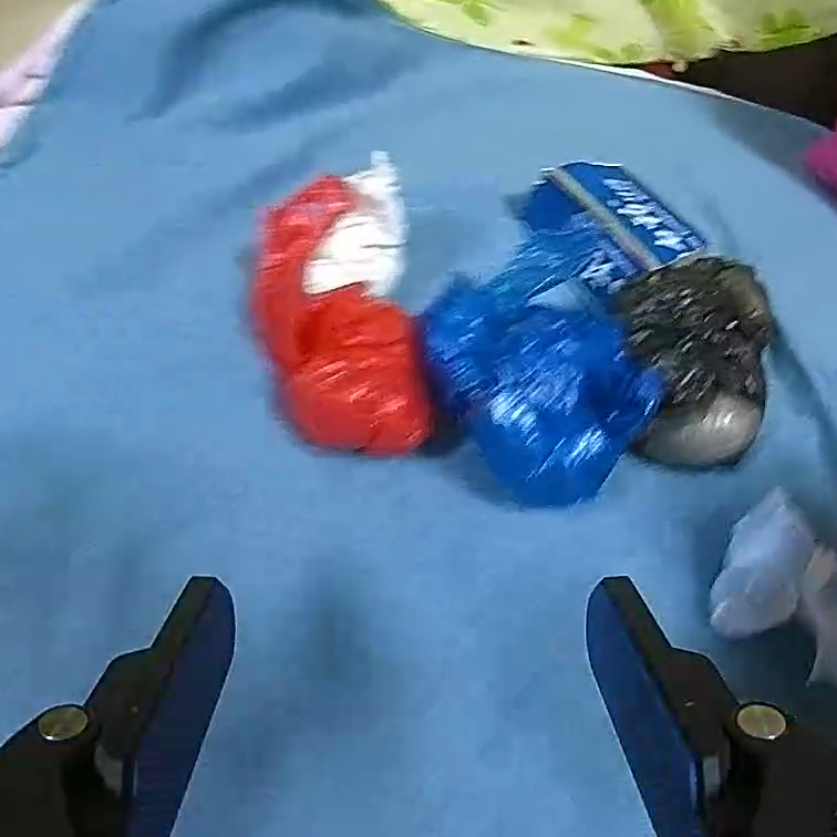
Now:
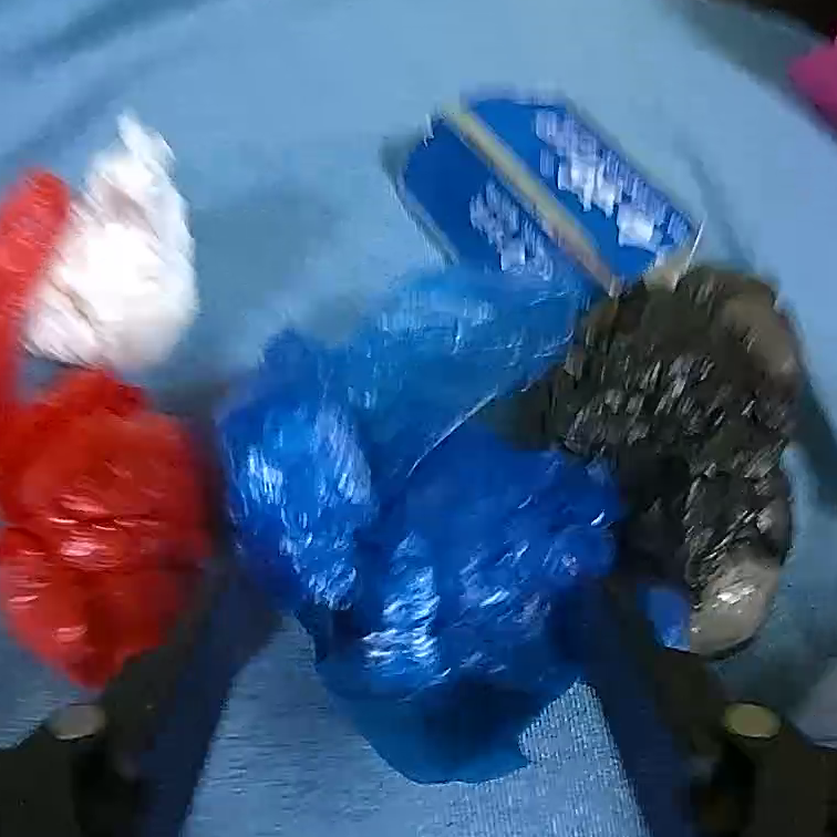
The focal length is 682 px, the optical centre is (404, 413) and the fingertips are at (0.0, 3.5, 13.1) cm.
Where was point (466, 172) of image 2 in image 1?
[562, 207]
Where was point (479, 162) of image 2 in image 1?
[571, 200]
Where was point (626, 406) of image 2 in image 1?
[656, 310]
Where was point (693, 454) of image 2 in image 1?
[697, 335]
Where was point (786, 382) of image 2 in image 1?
[760, 320]
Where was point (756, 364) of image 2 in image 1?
[738, 301]
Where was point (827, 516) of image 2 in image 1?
[804, 418]
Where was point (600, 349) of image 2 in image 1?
[644, 287]
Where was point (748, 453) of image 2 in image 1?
[731, 342]
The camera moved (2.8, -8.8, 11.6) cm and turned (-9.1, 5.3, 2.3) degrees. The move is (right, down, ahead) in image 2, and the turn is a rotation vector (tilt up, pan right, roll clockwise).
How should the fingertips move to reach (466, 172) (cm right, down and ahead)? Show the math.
Same point in image 1: (562, 207)
Lens distortion: too large to triangulate
Estimated depth ≈ 21.5 cm
Right of the camera ≈ 2.0 cm
Down from the camera ≈ -8.0 cm
Offset = (right, down, depth) − fingertips = (2.0, -8.0, 21.5) − (0.0, 3.5, 13.1) = (2.0, -11.5, 8.4) cm
Would the fingertips close on that exact spot? no
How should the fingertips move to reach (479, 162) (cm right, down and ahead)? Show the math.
Same point in image 1: (571, 200)
Lens distortion: too large to triangulate
Estimated depth ≈ 20.9 cm
Right of the camera ≈ 2.4 cm
Down from the camera ≈ -8.1 cm
Offset = (right, down, depth) − fingertips = (2.4, -8.1, 20.9) − (0.0, 3.5, 13.1) = (2.4, -11.6, 7.8) cm
Would the fingertips close on that exact spot? no
